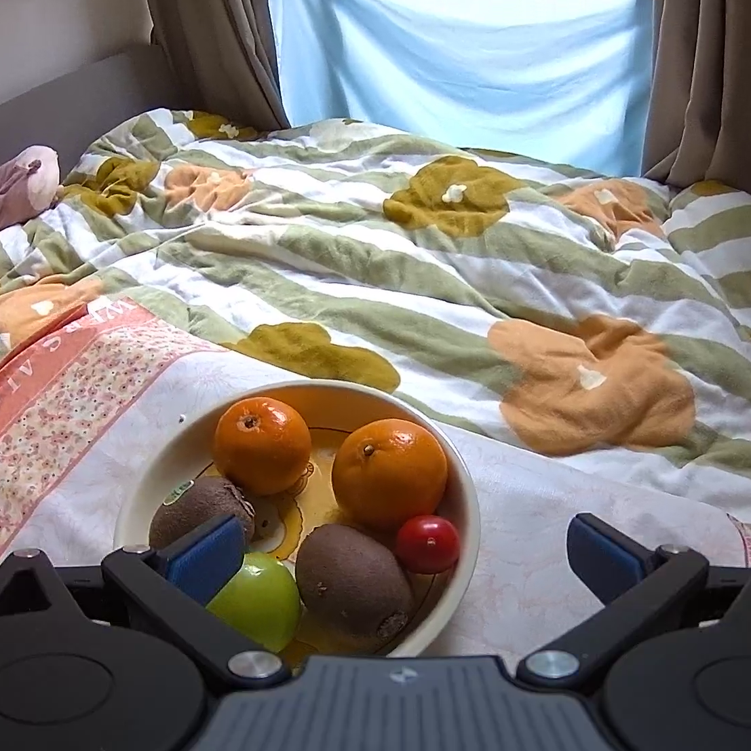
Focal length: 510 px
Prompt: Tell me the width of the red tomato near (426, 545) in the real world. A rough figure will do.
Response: 3 cm

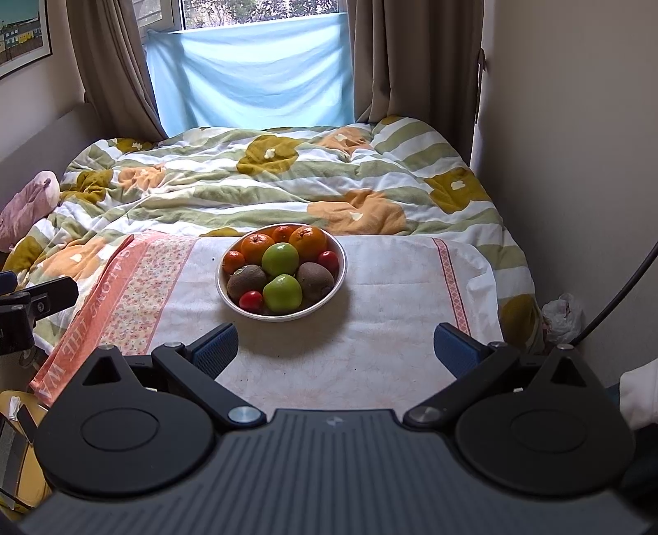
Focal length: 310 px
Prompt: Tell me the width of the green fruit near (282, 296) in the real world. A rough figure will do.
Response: 5 cm

